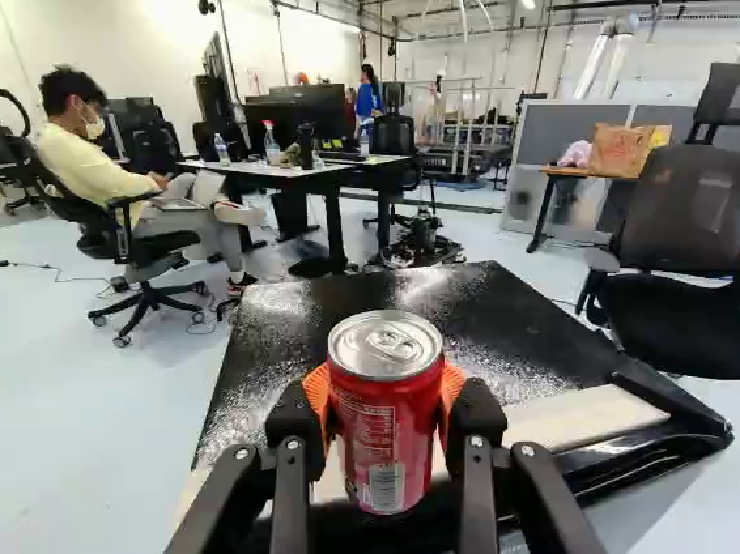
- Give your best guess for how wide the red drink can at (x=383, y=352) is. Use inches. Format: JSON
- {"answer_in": 1.8}
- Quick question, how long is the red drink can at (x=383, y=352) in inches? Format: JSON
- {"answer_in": 4.5}
